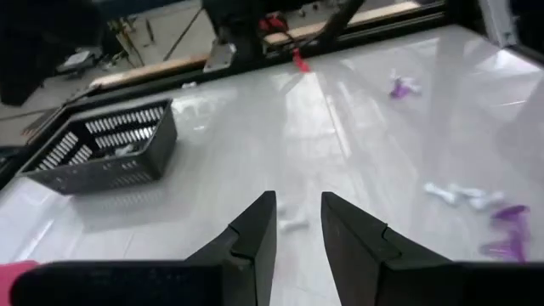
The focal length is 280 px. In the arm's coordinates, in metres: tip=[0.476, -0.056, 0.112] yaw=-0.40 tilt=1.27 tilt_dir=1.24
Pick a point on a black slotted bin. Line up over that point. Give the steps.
Black slotted bin: at (80, 165)
Where the gripper would land: below the picture
Error right in the picture ≈ -0.232 m
Error up in the picture ≈ 0.146 m
Picture right, in the arm's axes = (cos(yaw), sin(yaw)) = (cos(-0.40), sin(-0.40)) = (0.921, -0.389)
Picture up, in the arm's axes = (-sin(yaw), cos(yaw)) = (0.389, 0.921)
Move = error right * picture right + error up * picture up = -0.232 * (0.921, -0.389) + 0.146 * (0.389, 0.921) = (-0.157, 0.225) m
Goal = tip + move = (0.476, -0.056) + (-0.157, 0.225) = (0.319, 0.169) m
Length of the move = sqrt((-0.157)^2 + 0.225^2) = 0.274 m
Already lined up (within 0.02 m)? 0.274 >= 0.02, so no
